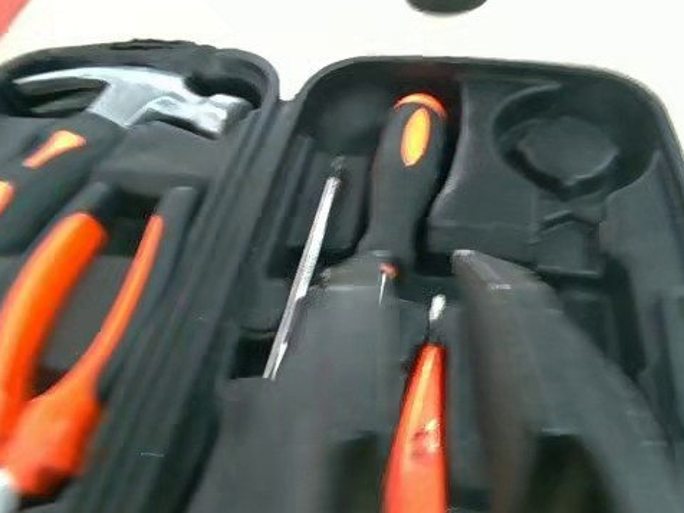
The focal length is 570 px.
How far away does the spot at pixel (x=128, y=142) sit from the point where this was shot? Answer: about 226 mm
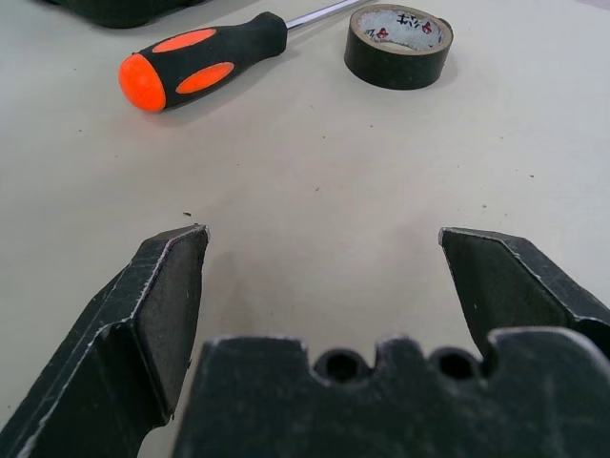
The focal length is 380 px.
How far away does the screwdriver handle located at (x=205, y=61) sit from the point where this was shot? Answer: about 157 mm
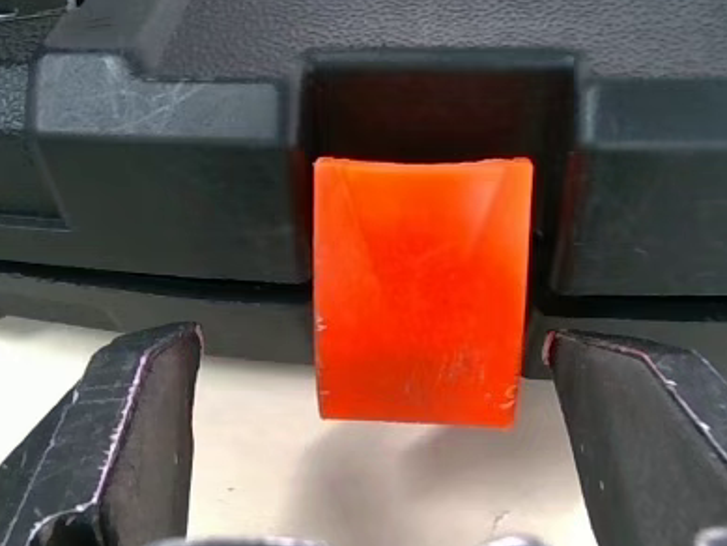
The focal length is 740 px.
How far away does the orange latch located at (x=413, y=285) sit from the point where this was shot? Answer: about 97 mm
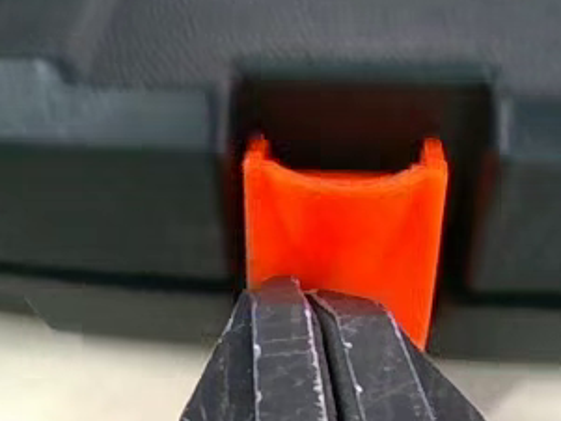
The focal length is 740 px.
How far away does the orange latch located at (x=340, y=222) sit from the point where this was shot? Answer: about 98 mm
